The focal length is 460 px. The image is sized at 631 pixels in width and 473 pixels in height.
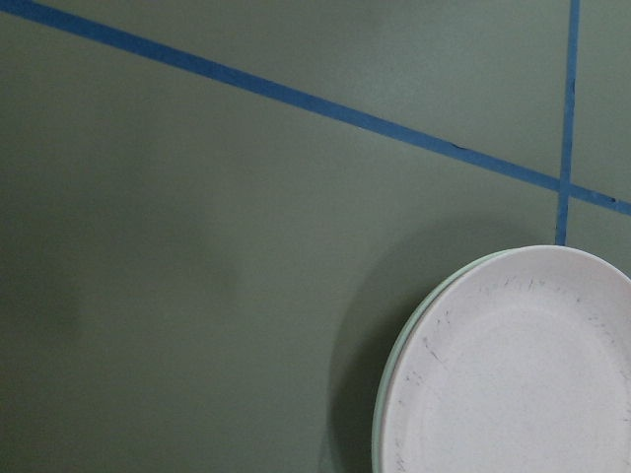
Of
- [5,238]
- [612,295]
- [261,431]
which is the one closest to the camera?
[5,238]

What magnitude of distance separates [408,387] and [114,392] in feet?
0.521

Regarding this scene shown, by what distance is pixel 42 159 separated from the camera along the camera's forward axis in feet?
0.773

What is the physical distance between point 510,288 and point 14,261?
0.280 m

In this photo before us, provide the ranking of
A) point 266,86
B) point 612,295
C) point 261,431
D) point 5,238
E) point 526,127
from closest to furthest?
point 5,238
point 261,431
point 266,86
point 612,295
point 526,127

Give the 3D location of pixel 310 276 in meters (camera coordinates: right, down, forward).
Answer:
(-0.003, 0.022, 0.270)

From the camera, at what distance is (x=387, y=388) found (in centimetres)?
25.7

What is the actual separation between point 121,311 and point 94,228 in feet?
0.151

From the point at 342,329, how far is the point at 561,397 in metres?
0.157

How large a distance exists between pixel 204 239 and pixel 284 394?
0.320 ft

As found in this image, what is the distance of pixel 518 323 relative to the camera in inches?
11.73

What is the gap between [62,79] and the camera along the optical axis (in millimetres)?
242

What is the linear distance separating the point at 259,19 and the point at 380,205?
13.8 cm

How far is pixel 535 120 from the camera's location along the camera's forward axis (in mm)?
340

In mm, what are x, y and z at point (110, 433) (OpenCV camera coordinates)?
(-103, 98, 231)

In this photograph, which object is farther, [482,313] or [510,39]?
[510,39]

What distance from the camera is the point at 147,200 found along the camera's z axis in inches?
9.73

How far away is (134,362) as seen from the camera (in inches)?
9.33

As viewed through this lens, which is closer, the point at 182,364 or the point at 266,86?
the point at 182,364

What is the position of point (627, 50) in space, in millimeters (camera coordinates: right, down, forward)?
(268, -162, 392)

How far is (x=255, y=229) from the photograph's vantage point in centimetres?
26.3

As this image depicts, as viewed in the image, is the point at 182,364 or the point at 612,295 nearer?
the point at 182,364

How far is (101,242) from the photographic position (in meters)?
0.238
